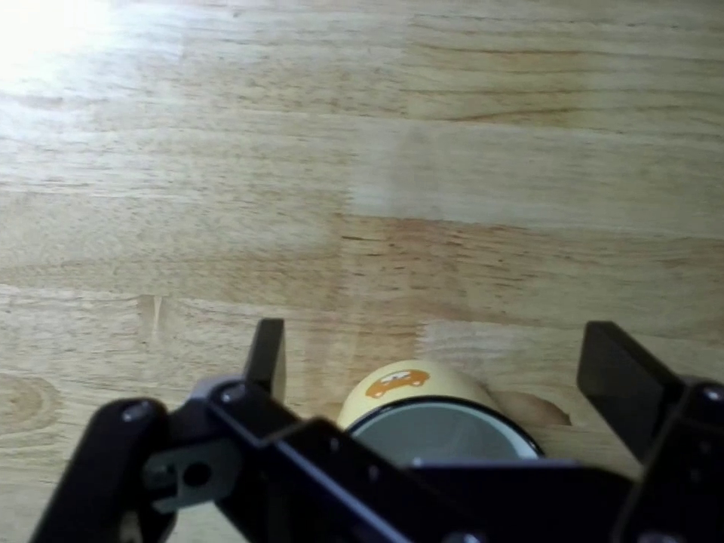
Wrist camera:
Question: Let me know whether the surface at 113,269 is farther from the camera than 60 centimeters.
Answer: no

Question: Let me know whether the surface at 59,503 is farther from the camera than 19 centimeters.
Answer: no

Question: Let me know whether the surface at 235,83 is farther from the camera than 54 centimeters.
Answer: no

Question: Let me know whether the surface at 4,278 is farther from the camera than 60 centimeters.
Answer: no

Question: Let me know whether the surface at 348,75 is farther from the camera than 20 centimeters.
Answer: yes

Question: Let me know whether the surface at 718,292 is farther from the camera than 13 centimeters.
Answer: yes

